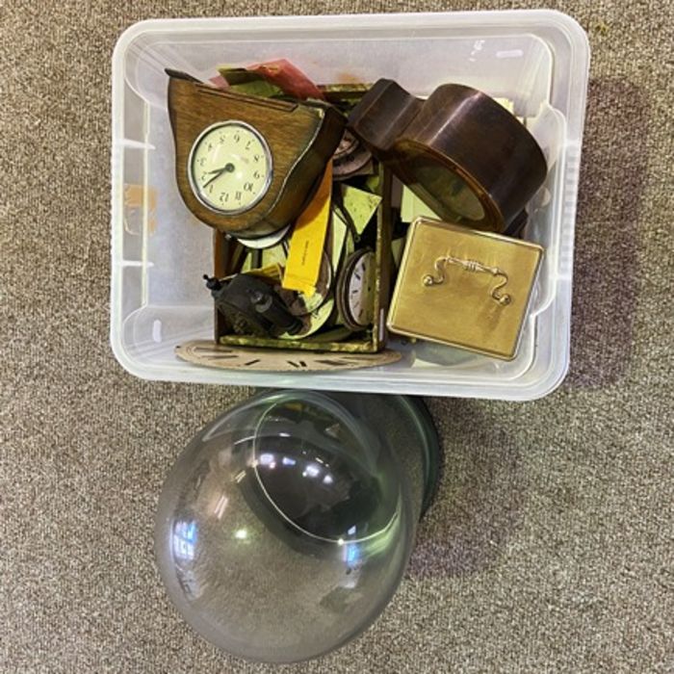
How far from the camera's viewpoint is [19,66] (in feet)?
3.36

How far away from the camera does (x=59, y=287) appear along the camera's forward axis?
102 centimetres

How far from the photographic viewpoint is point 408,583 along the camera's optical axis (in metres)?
0.95

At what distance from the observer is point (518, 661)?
0.94 m

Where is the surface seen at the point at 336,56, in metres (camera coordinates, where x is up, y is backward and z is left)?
(0.29, -0.82, 0.00)

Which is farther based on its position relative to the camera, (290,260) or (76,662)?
(76,662)

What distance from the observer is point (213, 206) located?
0.76 meters

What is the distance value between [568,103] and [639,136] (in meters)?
0.18

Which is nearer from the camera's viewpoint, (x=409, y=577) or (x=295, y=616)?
(x=295, y=616)

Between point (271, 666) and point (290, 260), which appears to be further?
point (271, 666)

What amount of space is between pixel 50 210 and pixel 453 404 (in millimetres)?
571

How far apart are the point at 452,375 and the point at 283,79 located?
343 mm

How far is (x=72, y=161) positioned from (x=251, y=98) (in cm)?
38

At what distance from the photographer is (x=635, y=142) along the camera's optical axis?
2.91 ft

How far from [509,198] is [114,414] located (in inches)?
23.0

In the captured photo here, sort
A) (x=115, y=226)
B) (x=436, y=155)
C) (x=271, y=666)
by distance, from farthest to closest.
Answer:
(x=271, y=666) → (x=115, y=226) → (x=436, y=155)

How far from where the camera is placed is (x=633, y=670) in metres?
0.92

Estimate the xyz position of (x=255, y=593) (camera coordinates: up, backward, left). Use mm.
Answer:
(-227, -701, 72)

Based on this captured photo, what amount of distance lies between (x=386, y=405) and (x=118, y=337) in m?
0.31

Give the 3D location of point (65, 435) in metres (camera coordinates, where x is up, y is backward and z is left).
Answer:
(-0.13, -1.03, 0.35)

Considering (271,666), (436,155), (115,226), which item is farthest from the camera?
(271,666)

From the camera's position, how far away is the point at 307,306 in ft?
2.67

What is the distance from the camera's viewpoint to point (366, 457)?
0.79 m
